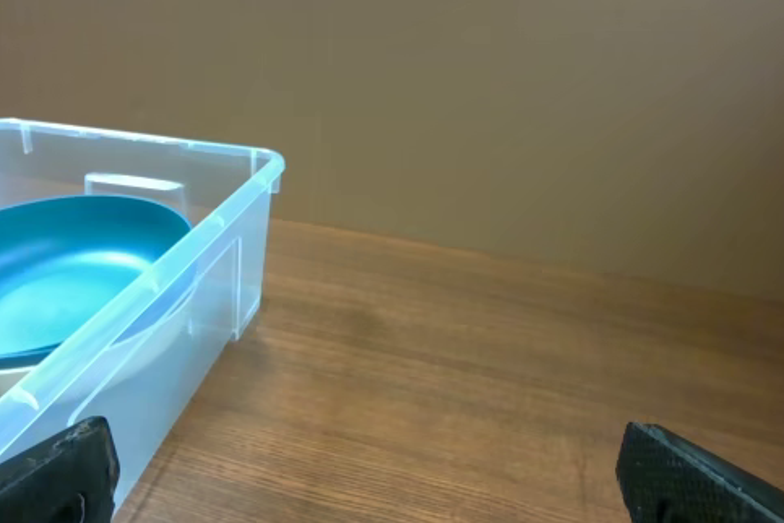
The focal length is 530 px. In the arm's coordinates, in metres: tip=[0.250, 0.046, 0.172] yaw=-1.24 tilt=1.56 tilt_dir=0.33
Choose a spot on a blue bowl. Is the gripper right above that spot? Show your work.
Blue bowl: pixel (8, 278)
Spot straight below the gripper: below the picture
Offset right in the picture: about -0.277 m
Offset up in the picture: about 0.283 m
Picture right, in the arm's axes = (cos(yaw), sin(yaw)) = (cos(-1.24), sin(-1.24)) = (0.325, -0.946)
Picture up, in the arm's axes = (-sin(yaw), cos(yaw)) = (0.946, 0.325)
Move = offset right * picture right + offset up * picture up = -0.277 * (0.325, -0.946) + 0.283 * (0.946, 0.325) = (0.178, 0.354) m
Target = tip + move = (0.250, 0.046) + (0.178, 0.354) = (0.428, 0.400) m
Distance to move = sqrt(0.178^2 + 0.354^2) = 0.396 m
Lined up (within 0.02 m)? 0.396 >= 0.02, so no
